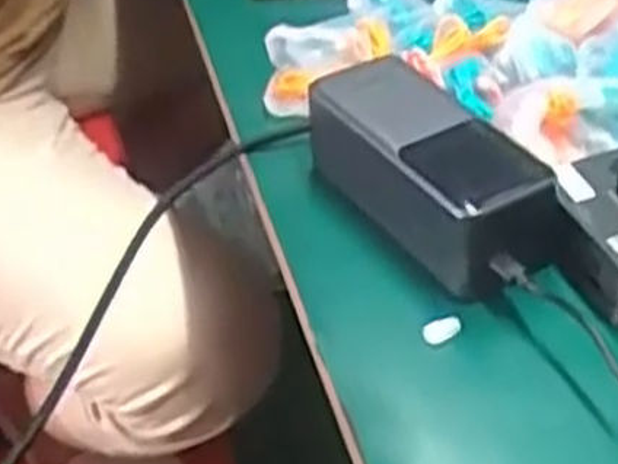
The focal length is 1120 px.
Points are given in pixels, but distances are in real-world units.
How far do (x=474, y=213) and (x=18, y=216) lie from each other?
39.6cm

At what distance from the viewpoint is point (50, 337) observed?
0.768 metres

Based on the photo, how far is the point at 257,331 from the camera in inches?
28.77

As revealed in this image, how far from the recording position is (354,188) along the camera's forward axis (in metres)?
0.526

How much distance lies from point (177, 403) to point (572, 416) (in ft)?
1.254

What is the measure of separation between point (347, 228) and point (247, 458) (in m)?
0.609

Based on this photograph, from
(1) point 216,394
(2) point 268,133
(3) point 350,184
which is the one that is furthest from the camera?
(1) point 216,394

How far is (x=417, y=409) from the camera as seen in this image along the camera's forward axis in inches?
17.26

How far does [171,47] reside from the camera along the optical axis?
902 millimetres

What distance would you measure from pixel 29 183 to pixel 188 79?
23.8 centimetres

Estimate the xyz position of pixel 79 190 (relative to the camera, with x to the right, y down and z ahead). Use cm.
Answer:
(-15.9, -2.9, 80.1)

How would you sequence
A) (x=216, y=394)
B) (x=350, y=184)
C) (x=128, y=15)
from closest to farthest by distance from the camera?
(x=350, y=184)
(x=216, y=394)
(x=128, y=15)

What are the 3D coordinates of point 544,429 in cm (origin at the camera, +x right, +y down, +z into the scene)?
(9.0, 7.6, 42.5)

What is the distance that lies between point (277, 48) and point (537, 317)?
0.223 metres

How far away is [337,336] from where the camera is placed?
469 millimetres

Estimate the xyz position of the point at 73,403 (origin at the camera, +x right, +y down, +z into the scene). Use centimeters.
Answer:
(-15.8, 11.6, 78.6)

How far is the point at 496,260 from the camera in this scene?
1.519 feet

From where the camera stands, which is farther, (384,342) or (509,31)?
(509,31)

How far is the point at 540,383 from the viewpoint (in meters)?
0.443

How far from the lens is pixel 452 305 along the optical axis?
0.469 meters

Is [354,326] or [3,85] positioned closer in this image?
[354,326]

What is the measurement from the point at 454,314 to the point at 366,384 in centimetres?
5.0
